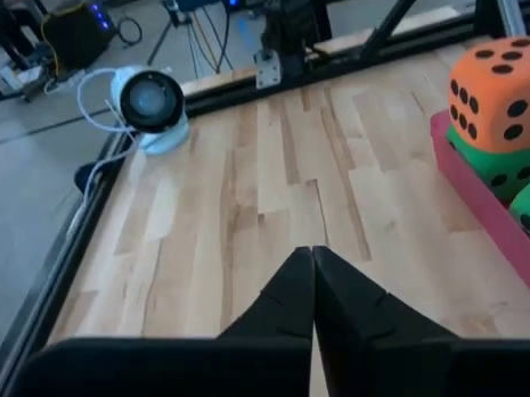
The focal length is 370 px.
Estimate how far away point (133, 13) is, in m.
4.869
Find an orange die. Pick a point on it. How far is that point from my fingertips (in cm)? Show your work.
Where the fingertips would meet: pixel (313, 260), depth ≈ 11.0 cm
Orange die: pixel (512, 91), depth ≈ 31.0 cm
Ahead = object depth - fingertip depth = 31.0 - 11.0 = 20.0 cm
Right of the fingertips ≈ 18.8 cm
Down from the fingertips ≈ -10.7 cm
Straight-line distance = sqrt(ahead^2 + right^2 + down^2) = sqrt(20.0^2 + 18.8^2 + (-10.7)^2) = 29.5 cm
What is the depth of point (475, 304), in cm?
34.1
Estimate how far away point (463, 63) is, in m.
0.346
